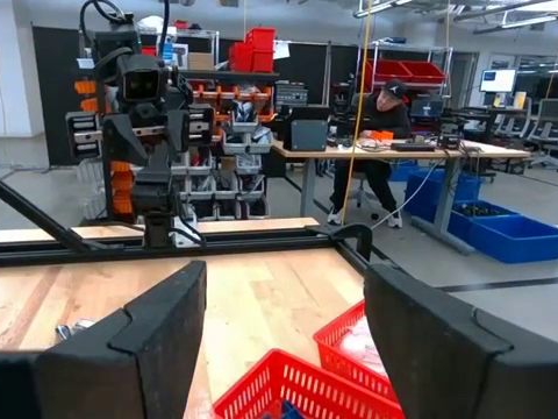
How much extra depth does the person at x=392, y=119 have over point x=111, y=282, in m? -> 2.22 meters
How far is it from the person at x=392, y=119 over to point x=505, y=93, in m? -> 2.69 meters
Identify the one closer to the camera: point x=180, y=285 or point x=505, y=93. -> Point x=180, y=285
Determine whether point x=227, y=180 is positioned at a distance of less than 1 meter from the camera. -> No
